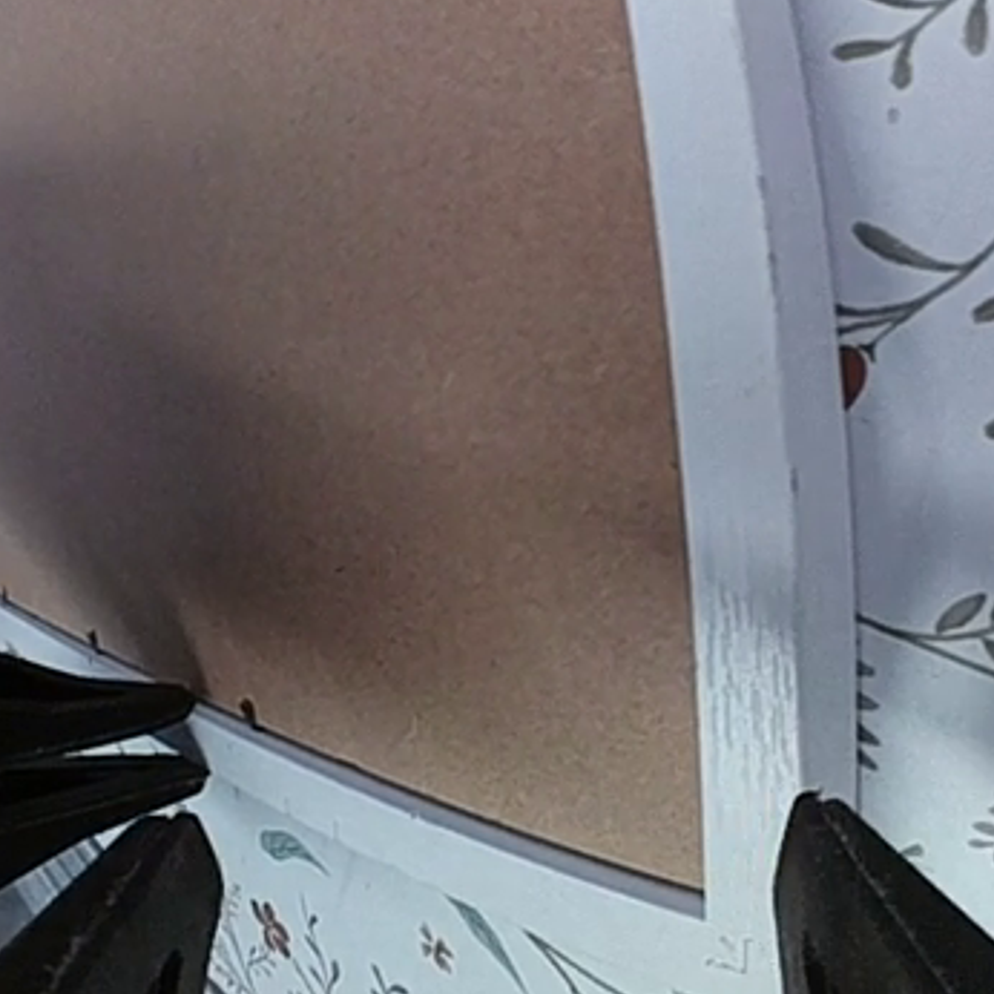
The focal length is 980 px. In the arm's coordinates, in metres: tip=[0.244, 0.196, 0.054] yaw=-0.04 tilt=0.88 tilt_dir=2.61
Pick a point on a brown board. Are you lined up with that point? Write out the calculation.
Brown board: pixel (303, 337)
Where the gripper would land if it went straight down: (695, 749)
Offset right in the image: about -0.089 m
Offset up in the image: about 0.051 m
Image right, in the arm's axes = (cos(yaw), sin(yaw)) = (cos(-0.04), sin(-0.04)) = (0.999, -0.040)
Image up, in the arm's axes = (-sin(yaw), cos(yaw)) = (0.040, 0.999)
Move = offset right * image right + offset up * image up = -0.089 * (0.999, -0.040) + 0.051 * (0.040, 0.999) = (-0.087, 0.055) m
Target = tip + move = (0.244, 0.196) + (-0.087, 0.055) = (0.157, 0.251) m
Length of the move = sqrt((-0.087)^2 + 0.055^2) = 0.103 m
Lined up (within 0.02 m)? 0.103 >= 0.02, so no
